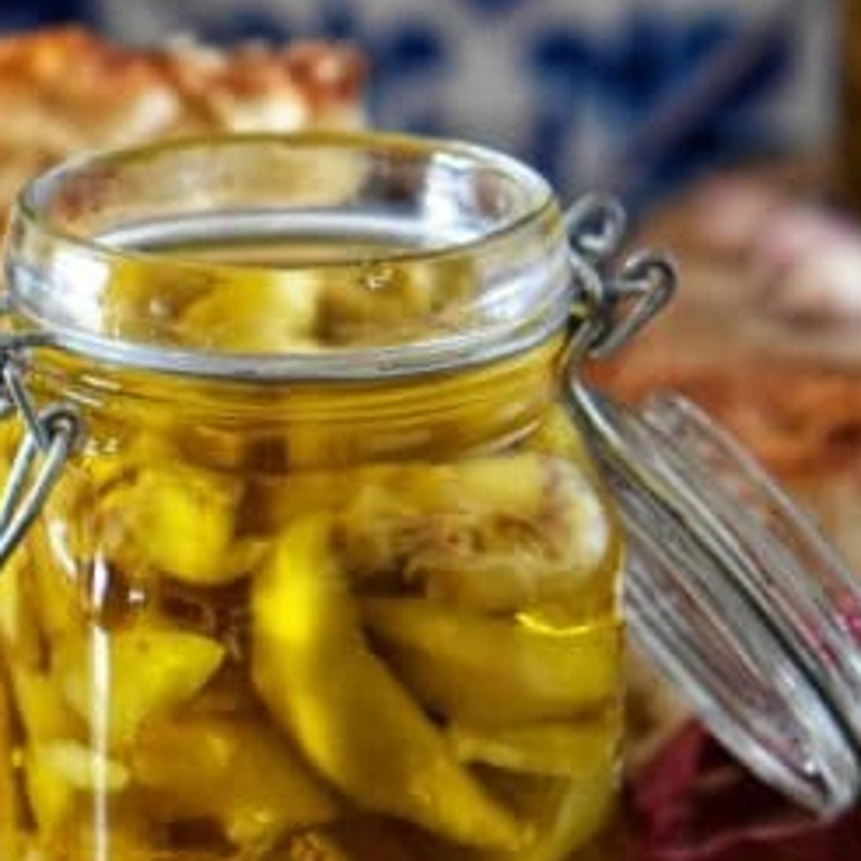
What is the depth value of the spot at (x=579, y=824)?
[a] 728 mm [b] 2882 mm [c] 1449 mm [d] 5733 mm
a
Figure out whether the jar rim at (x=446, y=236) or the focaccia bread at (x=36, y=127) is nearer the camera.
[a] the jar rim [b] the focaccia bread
a
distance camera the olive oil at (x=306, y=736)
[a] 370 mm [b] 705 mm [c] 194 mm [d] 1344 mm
b
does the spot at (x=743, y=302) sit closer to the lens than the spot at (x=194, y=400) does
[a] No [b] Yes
a
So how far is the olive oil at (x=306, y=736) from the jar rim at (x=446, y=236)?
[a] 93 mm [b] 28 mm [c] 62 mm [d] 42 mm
a
